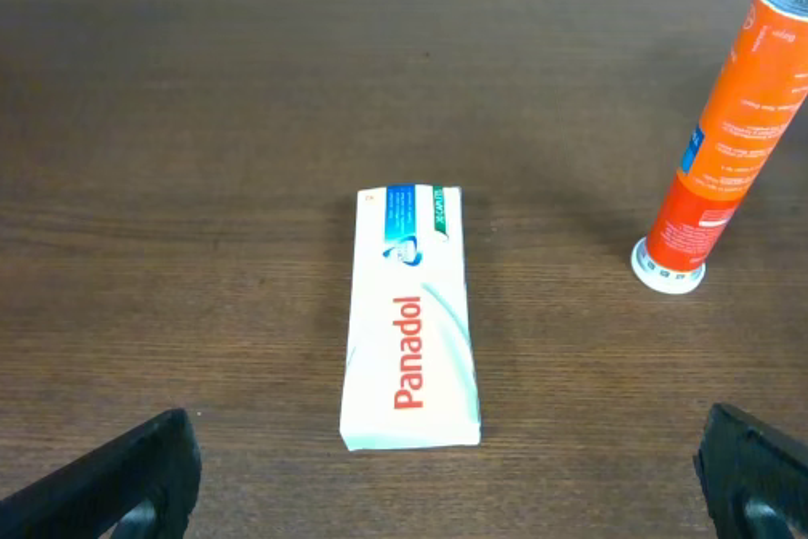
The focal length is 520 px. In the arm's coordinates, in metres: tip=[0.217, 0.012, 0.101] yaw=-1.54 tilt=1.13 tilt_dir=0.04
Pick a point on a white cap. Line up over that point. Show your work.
White cap: pixel (667, 281)
Spot straight below the gripper: below the image
Gap right in the image ≈ 0.101 m
Gap up in the image ≈ 0.113 m
Image right, in the arm's axes = (cos(yaw), sin(yaw)) = (cos(-1.54), sin(-1.54)) = (0.031, -1.000)
Image up, in the arm's axes = (-sin(yaw), cos(yaw)) = (1.000, 0.031)
Move = gap right × image right + gap up × image up = 0.101 × (0.031, -1.000) + 0.113 × (1.000, 0.031) = (0.116, -0.097) m
Goal = tip + move = (0.217, 0.012) + (0.116, -0.097) = (0.333, -0.085) m
Length of the move = √(0.116² + (-0.097)²) = 0.151 m
Lined up already (within 0.02 m)? 0.151 ≥ 0.02, so no
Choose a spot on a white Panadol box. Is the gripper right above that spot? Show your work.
White Panadol box: pixel (411, 408)
Spot straight below the gripper: below the image
Gap right in the image ≈ -0.017 m
Gap up in the image ≈ 0.042 m
Image right, in the arm's axes = (cos(yaw), sin(yaw)) = (cos(-1.54), sin(-1.54)) = (0.031, -1.000)
Image up, in the arm's axes = (-sin(yaw), cos(yaw)) = (1.000, 0.031)
Move = gap right × image right + gap up × image up = -0.017 × (0.031, -1.000) + 0.042 × (1.000, 0.031) = (0.041, 0.018) m
Goal = tip + move = (0.217, 0.012) + (0.041, 0.018) = (0.258, 0.030) m
Length of the move = √(0.041² + 0.018²) = 0.045 m
Lined up (within 0.02 m)? 0.045 ≥ 0.02, so no
